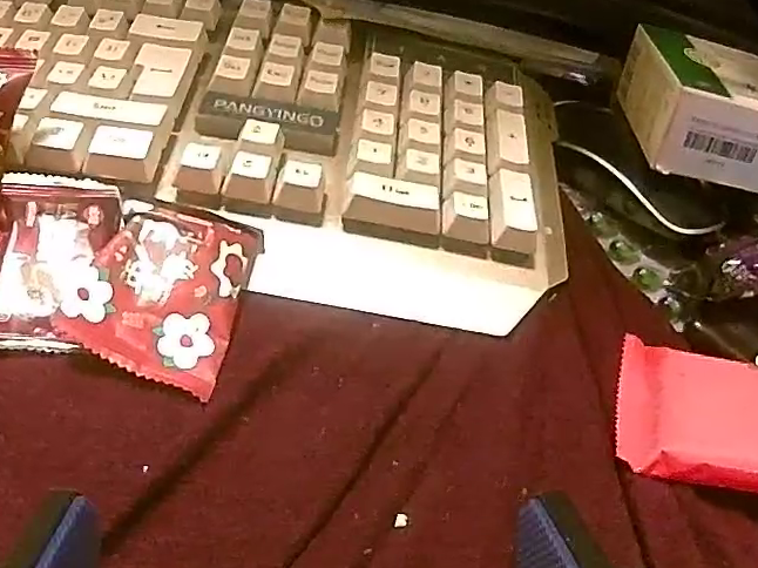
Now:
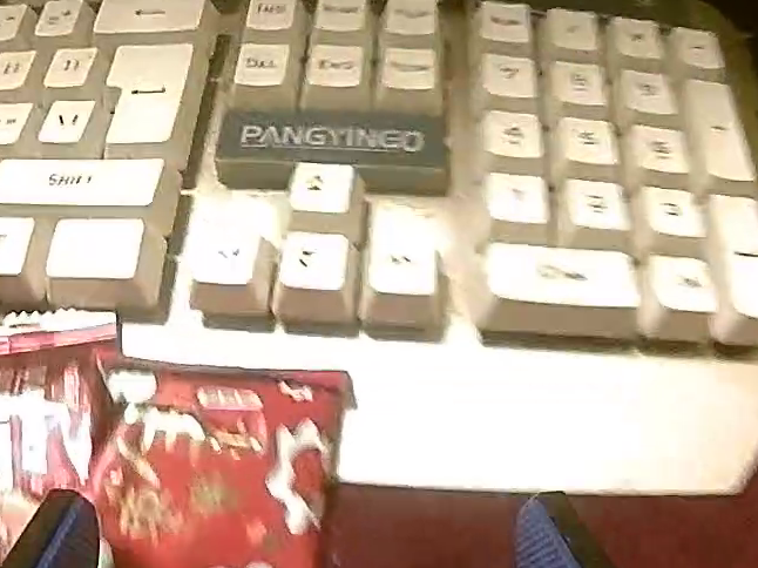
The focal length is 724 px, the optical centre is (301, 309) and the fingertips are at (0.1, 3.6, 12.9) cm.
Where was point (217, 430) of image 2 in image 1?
[186, 233]
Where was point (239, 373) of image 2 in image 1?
[202, 212]
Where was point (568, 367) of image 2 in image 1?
[395, 250]
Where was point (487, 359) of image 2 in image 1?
[346, 239]
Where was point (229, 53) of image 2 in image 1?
[211, 61]
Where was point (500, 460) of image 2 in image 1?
[348, 292]
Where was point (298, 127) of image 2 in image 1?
[249, 104]
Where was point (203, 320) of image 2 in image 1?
[177, 195]
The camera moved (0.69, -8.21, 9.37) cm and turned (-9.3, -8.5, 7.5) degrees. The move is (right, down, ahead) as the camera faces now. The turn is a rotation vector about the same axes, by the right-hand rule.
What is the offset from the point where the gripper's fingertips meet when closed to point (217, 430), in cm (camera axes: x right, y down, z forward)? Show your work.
Same point in image 1: (186, 233)
Lens distortion: small
Corrected for the turn = (186, 233) rotated by (9.3, 8.5, -7.5) degrees = (276, 122)
Shift in y = 122 - 430 = -308 px
Pixels from centre = 122 - 309 = -187 px
Depth = (focal length * move down - pixels from centre * move ahead) / shift = (724 * (-8.21) - (-187) * 9.37) / (-308) = (-5944.04 - (-1752.19)) / (-308) = -4191.85 / (-308) = 13.6 cm
Right of the camera = (x - centre x) * depth / focal length = (217 - 301) * 13.6 / 724 = -1.6 cm
Down from the camera = (y - centre y) * depth / focal length = (430 - 309) * 13.6 / 724 = 2.3 cm
From the fingertips = (right, down, depth) - fingertips = (-1.6, 2.3, 13.6) - (0.1, 3.6, 12.9) = (-1.7, -1.3, 0.7) cm
Between the fingers? maybe
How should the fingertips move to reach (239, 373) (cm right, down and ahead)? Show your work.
Same point in image 1: (202, 212)
Lens distortion: small
Corrected for the turn = (202, 212) rotated by (9.3, 8.5, -7.5) degrees = (289, 98)
Shift in y = 98 - 373 = -275 px
Pixels from centre = 98 - 309 = -211 px
Depth = (focal length * move down - pixels from centre * move ahead) / shift = (724 * (-8.21) - (-211) * 9.37) / (-275) = (-5944.04 - (-1977.07)) / (-275) = -3966.97 / (-275) = 14.4 cm
Right of the camera = (x - centre x) * depth / focal length = (239 - 301) * 14.4 / 724 = -1.2 cm
Down from the camera = (y - centre y) * depth / focal length = (373 - 309) * 14.4 / 724 = 1.3 cm
From the fingertips = (right, down, depth) - fingertips = (-1.2, 1.3, 14.4) - (0.1, 3.6, 12.9) = (-1.3, -2.3, 1.5) cm
Between the fingers? no
